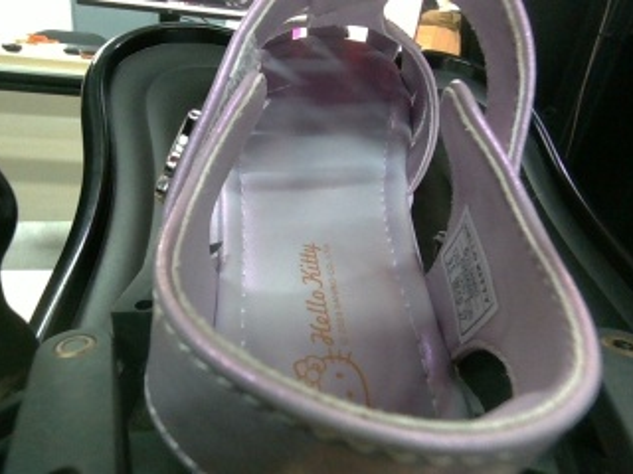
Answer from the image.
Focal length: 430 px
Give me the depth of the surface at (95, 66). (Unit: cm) 22 cm
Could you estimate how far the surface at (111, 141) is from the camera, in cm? 20 cm
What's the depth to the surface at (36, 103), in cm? 111 cm
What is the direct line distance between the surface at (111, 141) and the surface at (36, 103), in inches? 46 in
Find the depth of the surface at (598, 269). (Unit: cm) 23 cm
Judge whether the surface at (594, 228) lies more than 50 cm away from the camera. no
